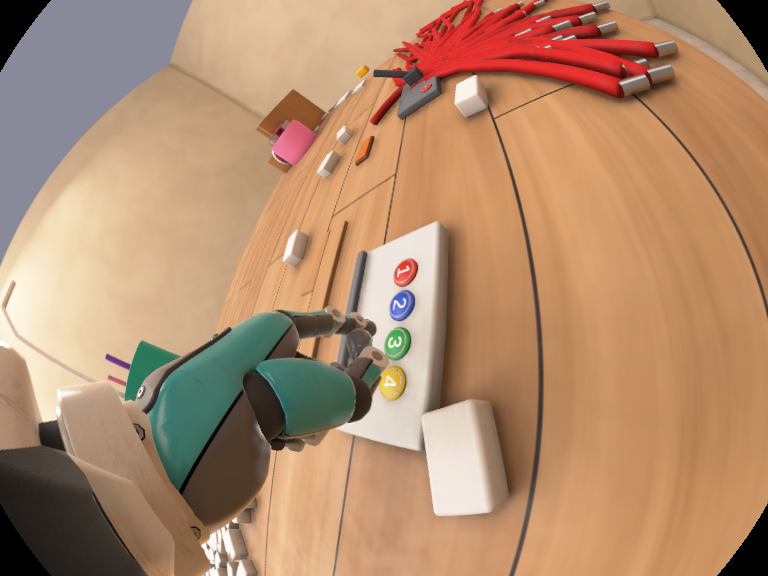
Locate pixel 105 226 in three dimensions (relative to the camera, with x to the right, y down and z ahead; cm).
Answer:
(-185.2, -40.9, 102.7)

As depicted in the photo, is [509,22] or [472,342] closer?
[472,342]

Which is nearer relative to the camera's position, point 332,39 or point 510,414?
point 510,414

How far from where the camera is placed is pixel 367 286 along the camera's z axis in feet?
0.644

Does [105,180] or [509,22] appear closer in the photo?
[509,22]

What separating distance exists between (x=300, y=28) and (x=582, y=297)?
247.1 centimetres

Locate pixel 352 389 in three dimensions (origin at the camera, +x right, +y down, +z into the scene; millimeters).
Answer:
(-9, 27, 68)

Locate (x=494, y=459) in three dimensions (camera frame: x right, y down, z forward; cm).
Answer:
(4.5, 7.0, 8.6)

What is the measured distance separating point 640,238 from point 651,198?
26 millimetres

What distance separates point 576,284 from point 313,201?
0.451m

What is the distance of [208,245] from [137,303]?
0.668 metres

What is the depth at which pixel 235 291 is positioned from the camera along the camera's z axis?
731 millimetres

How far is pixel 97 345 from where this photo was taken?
2.950 ft

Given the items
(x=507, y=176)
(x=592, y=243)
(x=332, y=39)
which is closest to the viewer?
(x=592, y=243)

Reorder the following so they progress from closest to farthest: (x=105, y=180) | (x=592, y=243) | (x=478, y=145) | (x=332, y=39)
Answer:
(x=592, y=243), (x=478, y=145), (x=105, y=180), (x=332, y=39)

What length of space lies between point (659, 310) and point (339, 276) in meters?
0.254

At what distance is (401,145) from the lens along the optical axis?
0.295m

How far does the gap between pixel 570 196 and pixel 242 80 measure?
283.7 cm

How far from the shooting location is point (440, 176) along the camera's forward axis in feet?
0.693

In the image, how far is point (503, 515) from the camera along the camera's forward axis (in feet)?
0.255

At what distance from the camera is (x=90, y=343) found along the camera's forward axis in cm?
86.3

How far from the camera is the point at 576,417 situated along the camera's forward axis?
0.259ft

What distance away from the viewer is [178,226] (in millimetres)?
1450
